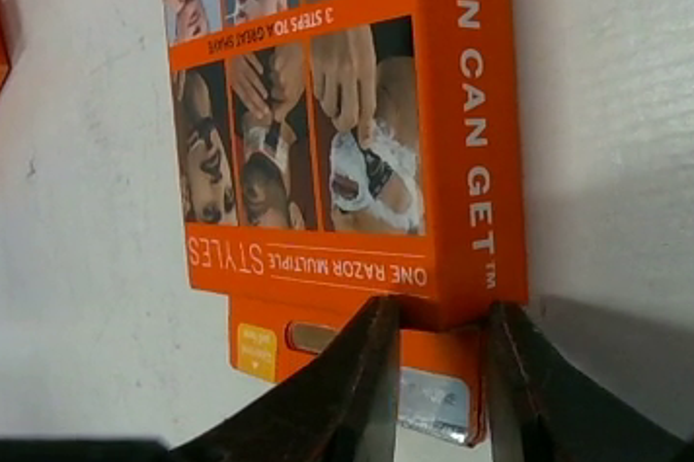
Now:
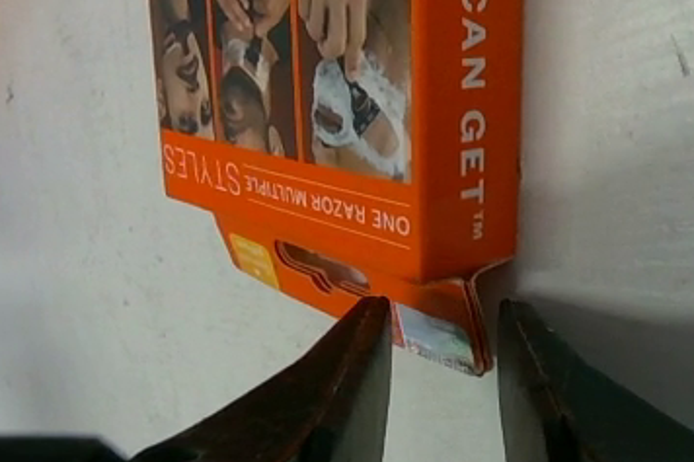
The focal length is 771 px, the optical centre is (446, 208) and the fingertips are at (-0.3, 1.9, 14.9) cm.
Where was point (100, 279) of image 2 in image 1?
[112, 358]
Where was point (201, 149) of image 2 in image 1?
[225, 235]
